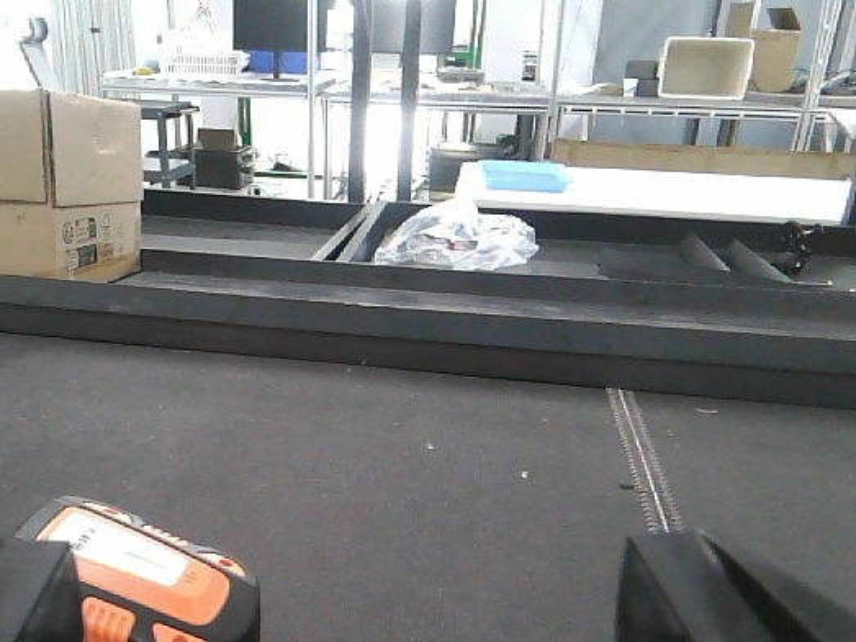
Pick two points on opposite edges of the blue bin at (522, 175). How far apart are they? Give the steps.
Real size ≈ 22.6 cm
Endpoints: (483, 174), (569, 178)
Size in pixels = √((569 - 483)² + (178 - 174)²) = 86 px
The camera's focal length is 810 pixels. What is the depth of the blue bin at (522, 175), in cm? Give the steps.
Distance = focal length × real size / size in pixels = 810 × 22.6 / 86 = 212.9 cm
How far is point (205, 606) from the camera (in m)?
0.326
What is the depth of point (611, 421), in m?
0.837
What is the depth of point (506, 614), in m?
0.567
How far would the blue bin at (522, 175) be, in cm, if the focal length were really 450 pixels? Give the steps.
Distance = focal length × real size / size in pixels = 450 × 22.6 / 86 = 118.3 cm
